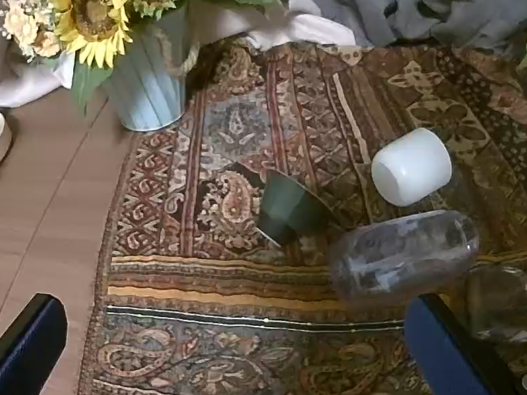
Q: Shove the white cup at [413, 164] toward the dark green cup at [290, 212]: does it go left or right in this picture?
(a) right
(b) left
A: (b)
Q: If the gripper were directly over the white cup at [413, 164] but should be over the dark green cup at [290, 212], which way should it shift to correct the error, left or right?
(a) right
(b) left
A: (b)
